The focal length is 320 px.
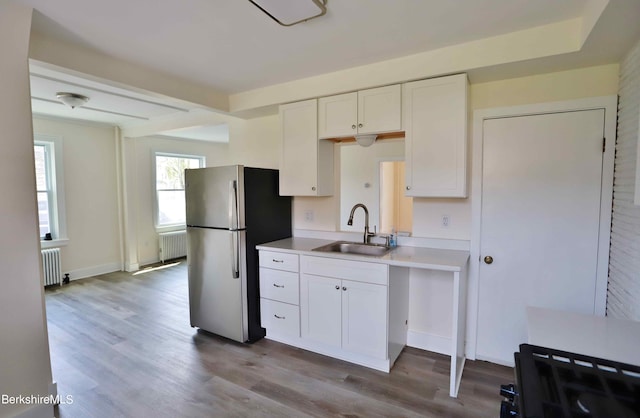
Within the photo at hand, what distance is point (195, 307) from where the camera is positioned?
10.4ft

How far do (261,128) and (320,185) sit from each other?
112 cm

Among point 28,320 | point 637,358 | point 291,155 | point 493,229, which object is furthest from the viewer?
point 291,155

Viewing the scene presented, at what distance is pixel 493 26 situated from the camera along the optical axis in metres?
2.00

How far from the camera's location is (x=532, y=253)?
2.40 metres

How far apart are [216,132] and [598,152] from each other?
5152mm

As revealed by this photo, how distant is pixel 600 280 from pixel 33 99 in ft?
18.7

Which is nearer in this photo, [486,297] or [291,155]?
[486,297]

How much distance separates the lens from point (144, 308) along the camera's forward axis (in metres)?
3.78

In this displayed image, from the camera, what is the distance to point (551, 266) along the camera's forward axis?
2.35 m

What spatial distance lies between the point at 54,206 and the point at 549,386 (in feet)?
19.5

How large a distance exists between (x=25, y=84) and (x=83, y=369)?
2131mm

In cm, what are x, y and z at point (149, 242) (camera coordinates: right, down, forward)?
(-311, 61, 577)

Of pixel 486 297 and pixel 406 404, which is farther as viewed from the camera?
pixel 486 297

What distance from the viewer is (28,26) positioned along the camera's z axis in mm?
1803

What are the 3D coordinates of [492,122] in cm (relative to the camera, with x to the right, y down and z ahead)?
(135, -68, 247)

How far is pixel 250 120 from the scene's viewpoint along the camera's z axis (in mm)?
3680

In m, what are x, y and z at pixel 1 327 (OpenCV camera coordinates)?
(-1.78, 0.66, 1.77)

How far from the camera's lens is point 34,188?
1901mm

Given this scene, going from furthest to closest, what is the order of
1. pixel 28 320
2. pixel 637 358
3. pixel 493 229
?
pixel 493 229 > pixel 28 320 > pixel 637 358

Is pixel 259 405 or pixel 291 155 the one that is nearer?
pixel 259 405

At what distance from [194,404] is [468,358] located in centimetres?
214

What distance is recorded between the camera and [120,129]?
5.29 meters
